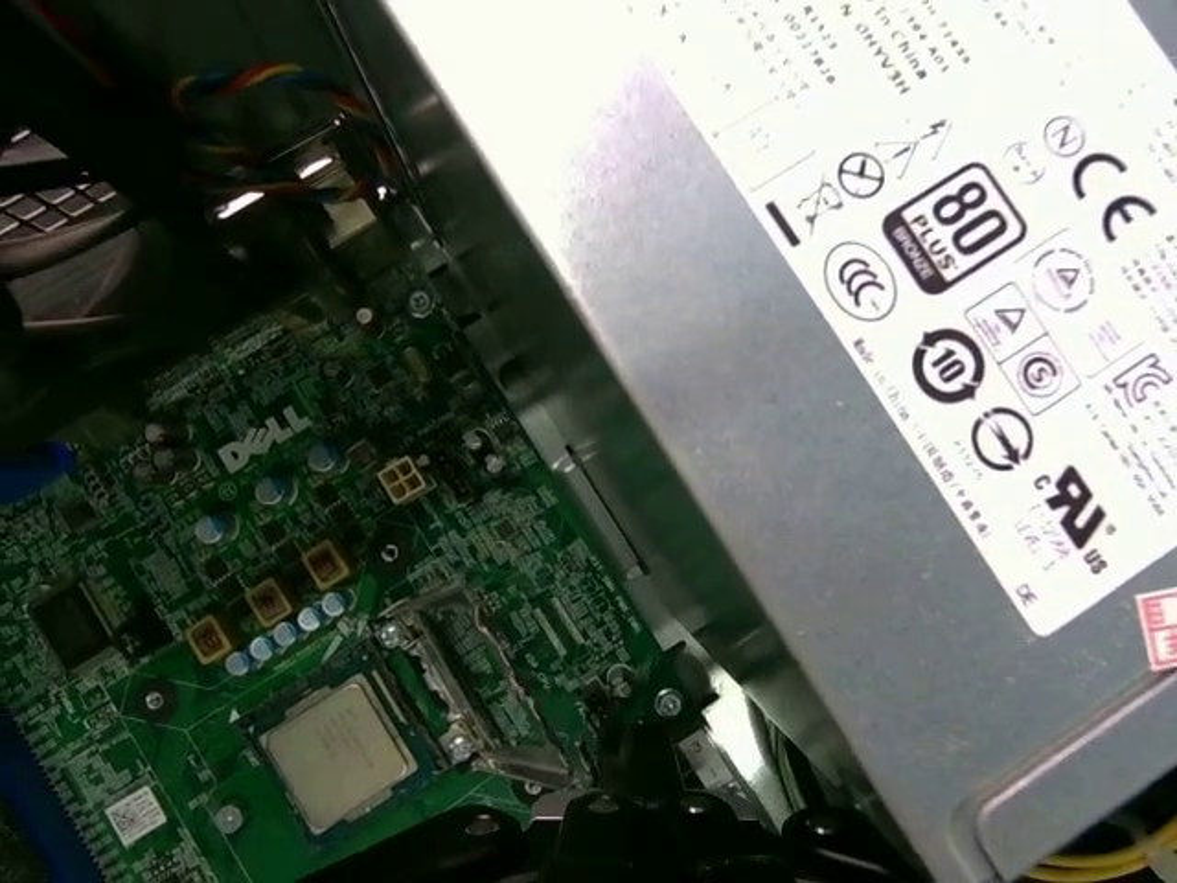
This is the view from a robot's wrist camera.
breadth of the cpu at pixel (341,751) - 3.3 centimeters
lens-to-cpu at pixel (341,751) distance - 19.3 centimeters
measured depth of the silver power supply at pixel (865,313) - 6.7 centimeters
